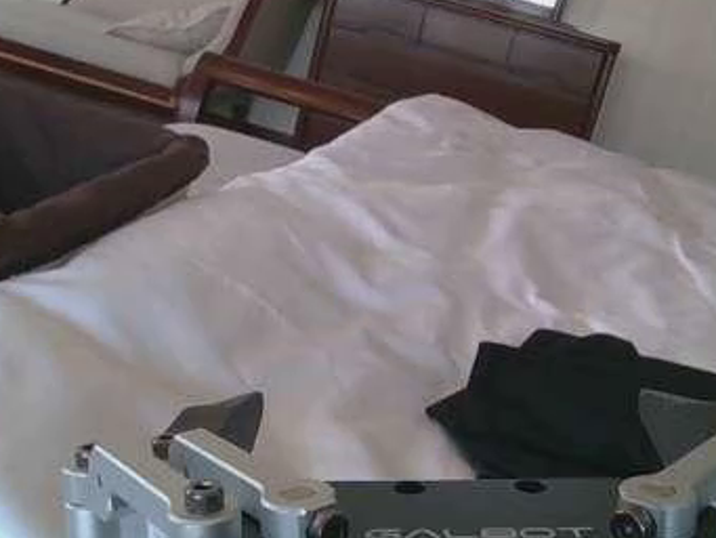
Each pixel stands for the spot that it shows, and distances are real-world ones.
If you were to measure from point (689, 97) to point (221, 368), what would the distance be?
11.383 feet

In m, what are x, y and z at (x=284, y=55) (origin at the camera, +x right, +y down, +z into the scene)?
(-0.303, -0.888, 3.430)

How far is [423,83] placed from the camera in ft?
10.390

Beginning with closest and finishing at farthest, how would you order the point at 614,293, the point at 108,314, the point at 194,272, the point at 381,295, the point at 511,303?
the point at 108,314, the point at 194,272, the point at 381,295, the point at 511,303, the point at 614,293

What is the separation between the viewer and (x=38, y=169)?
2.225 ft

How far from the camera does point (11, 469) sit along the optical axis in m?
0.262

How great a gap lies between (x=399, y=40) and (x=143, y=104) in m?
1.004

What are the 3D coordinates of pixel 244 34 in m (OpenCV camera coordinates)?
(-0.412, -0.855, 3.009)

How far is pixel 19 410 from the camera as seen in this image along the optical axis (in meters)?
0.293

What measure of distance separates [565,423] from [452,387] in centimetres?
7.9

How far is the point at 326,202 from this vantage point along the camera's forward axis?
0.703m

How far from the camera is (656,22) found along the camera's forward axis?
337.6 centimetres

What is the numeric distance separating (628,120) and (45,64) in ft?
7.817

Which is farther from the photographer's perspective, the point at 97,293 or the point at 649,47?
the point at 649,47

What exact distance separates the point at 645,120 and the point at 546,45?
2.356 feet

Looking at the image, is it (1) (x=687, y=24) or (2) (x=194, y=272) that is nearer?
(2) (x=194, y=272)

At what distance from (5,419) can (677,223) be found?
0.964 m

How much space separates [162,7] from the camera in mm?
3551

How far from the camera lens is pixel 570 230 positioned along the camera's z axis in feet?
2.854

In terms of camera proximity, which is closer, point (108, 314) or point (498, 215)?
point (108, 314)

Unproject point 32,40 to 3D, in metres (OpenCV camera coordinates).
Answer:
(-1.224, -0.861, 3.147)

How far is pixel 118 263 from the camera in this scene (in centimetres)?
42.1

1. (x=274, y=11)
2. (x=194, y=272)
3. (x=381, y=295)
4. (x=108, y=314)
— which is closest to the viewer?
(x=108, y=314)
